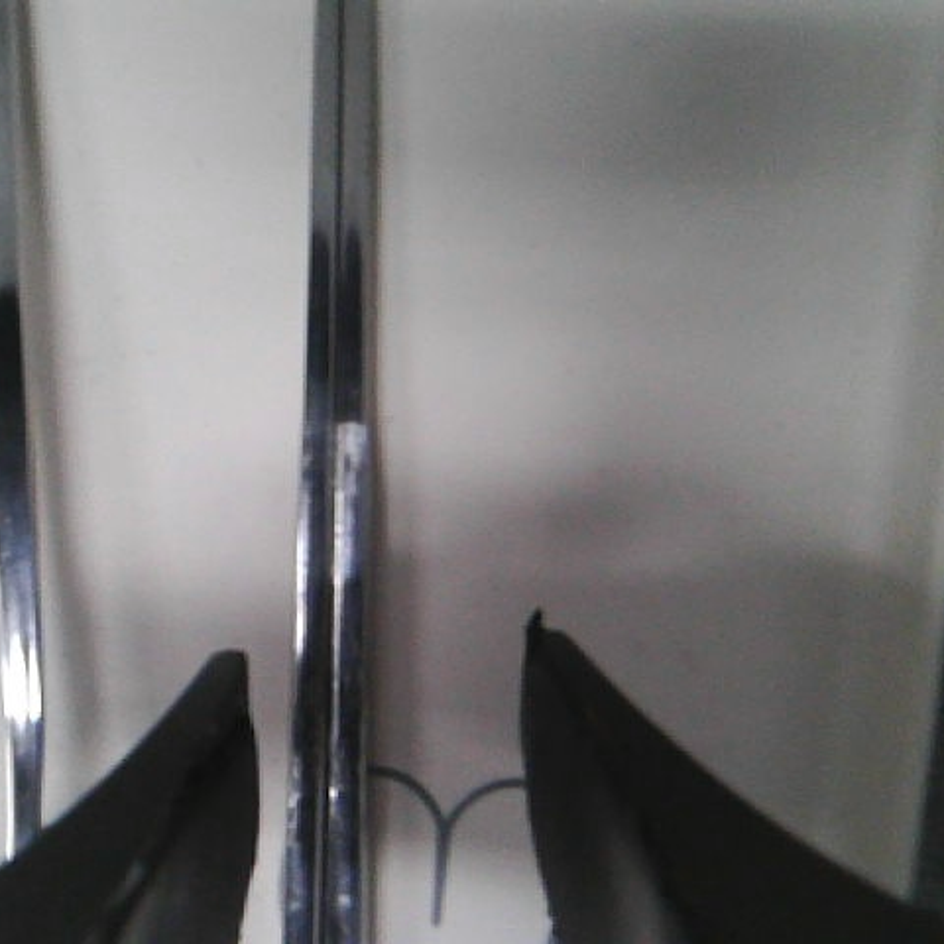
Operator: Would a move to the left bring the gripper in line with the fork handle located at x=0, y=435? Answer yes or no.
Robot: yes
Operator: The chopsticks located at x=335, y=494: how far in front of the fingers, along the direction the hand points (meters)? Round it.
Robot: 0.03
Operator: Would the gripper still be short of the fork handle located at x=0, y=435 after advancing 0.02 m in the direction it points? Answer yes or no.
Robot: yes
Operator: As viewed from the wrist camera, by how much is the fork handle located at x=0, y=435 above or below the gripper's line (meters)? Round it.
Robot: up 0.02
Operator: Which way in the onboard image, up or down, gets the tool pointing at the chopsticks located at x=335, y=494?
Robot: up
